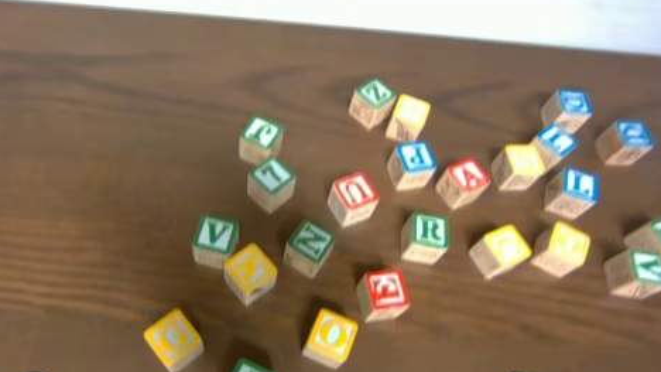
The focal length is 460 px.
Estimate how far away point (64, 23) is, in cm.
49.4
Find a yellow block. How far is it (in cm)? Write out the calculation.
Position in the image: (507, 243)
Edge pixels: (497, 230), (519, 263)
Size in the image = sqrt((519 - 497)^2 + (263 - 230)^2) = 40 px
Actual size ≈ 3.1 cm
Distance from the camera = focal length * actual size / size in the image = 460 * 3.1 / 40 = 35.6 cm
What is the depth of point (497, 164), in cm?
43.1
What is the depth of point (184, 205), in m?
0.401
